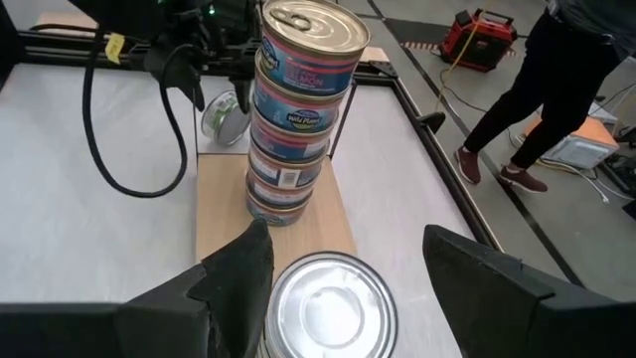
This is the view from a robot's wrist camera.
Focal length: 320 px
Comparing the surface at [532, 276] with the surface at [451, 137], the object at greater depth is the surface at [451, 137].
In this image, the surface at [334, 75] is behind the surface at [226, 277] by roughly 0.187 meters.
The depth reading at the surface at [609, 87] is 2.744 meters.
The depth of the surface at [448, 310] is 0.090 meters.
